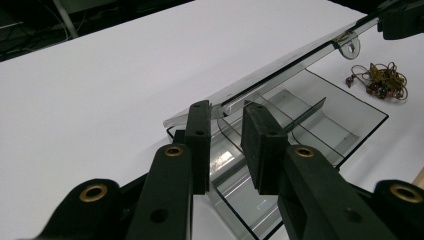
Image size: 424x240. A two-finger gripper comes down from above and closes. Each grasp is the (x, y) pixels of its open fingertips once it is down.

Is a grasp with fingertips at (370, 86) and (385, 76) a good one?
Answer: No

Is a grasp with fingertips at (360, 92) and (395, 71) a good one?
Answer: Yes

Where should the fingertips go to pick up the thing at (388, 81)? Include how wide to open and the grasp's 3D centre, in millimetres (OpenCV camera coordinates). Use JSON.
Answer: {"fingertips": [[365, 66], [389, 106]], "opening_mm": 85, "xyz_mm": [231, -50, 302]}

